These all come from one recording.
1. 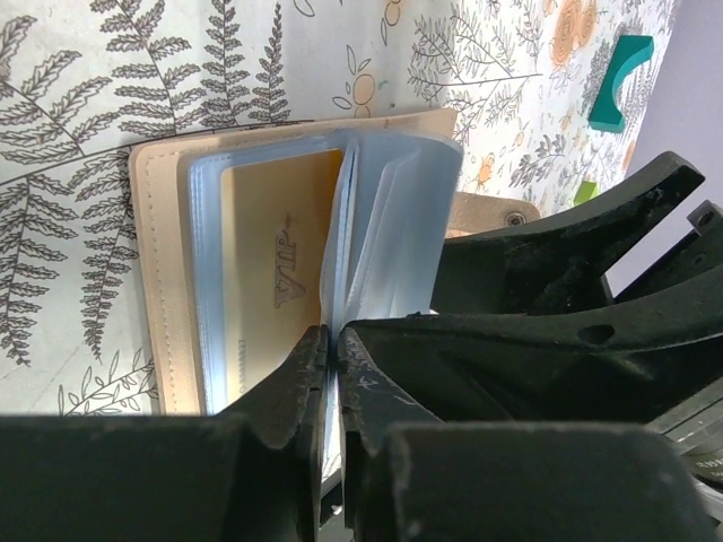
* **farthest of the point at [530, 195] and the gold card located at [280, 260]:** the point at [530, 195]
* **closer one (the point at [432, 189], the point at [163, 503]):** the point at [163, 503]
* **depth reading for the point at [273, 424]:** 75 mm
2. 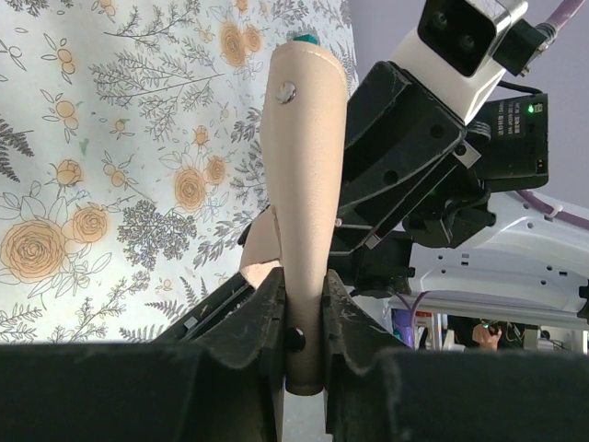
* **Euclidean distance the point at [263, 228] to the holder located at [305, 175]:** 83 mm
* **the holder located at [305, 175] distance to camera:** 115 mm
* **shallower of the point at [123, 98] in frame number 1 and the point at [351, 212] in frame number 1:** the point at [123, 98] in frame number 1
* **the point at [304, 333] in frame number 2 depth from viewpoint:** 119 mm
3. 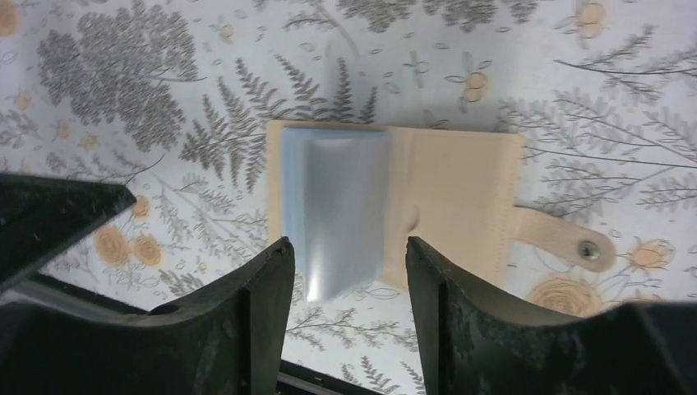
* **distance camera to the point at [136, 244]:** 305 mm
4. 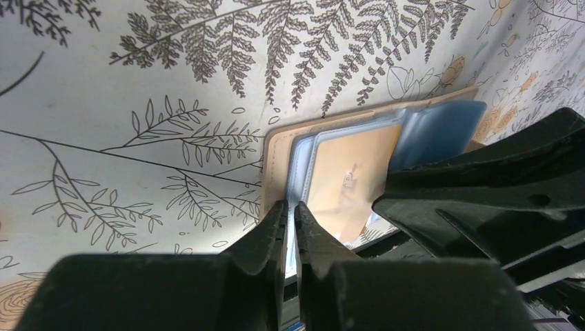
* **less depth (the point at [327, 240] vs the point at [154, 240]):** the point at [327, 240]
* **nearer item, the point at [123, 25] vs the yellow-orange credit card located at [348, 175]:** the point at [123, 25]
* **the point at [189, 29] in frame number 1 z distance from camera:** 119 mm
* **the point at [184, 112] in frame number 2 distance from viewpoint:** 375 mm
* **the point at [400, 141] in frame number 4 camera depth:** 172 mm
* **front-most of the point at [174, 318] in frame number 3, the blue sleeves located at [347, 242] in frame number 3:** the point at [174, 318] in frame number 3
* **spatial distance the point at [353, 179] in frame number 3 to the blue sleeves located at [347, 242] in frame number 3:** 41 mm
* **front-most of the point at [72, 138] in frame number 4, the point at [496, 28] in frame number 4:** the point at [72, 138] in frame number 4
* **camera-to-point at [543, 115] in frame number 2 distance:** 248 mm
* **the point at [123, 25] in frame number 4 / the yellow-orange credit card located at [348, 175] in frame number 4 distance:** 119 mm
